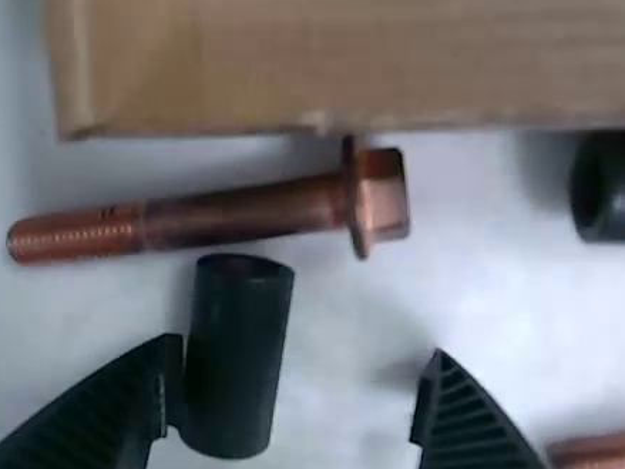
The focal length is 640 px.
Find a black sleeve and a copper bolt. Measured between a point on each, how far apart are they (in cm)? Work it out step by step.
Black sleeve: at (239, 354), depth: about 12.0 cm
Copper bolt: at (211, 217), depth: about 11.4 cm
Gap in the image plane: about 2.6 cm
Depth gap = 12.0 - 11.4 = 0.6 cm
Straight-line distance = sqrt(gap in the image plane^2 + depth gap^2) = sqrt(2.6^2 + 0.6^2) = 2.7 cm
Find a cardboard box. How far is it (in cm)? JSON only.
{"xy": [353, 24], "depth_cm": 11.0}
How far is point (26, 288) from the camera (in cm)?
13.5
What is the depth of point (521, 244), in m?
0.115
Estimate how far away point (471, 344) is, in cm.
12.1
